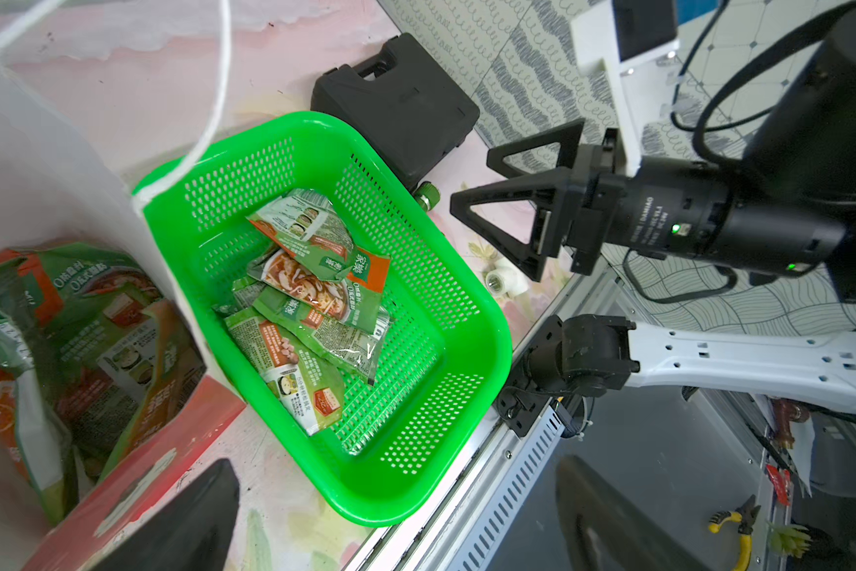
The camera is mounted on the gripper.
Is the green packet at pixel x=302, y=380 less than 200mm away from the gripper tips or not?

no

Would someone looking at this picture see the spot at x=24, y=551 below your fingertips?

yes

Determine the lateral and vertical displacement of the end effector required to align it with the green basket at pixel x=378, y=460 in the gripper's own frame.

left by 20mm / down by 241mm

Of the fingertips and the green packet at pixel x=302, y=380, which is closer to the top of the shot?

the green packet at pixel x=302, y=380

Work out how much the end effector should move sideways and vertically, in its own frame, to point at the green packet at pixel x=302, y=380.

left by 89mm / down by 128mm

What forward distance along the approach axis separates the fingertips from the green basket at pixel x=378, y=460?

187mm

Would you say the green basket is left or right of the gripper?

left

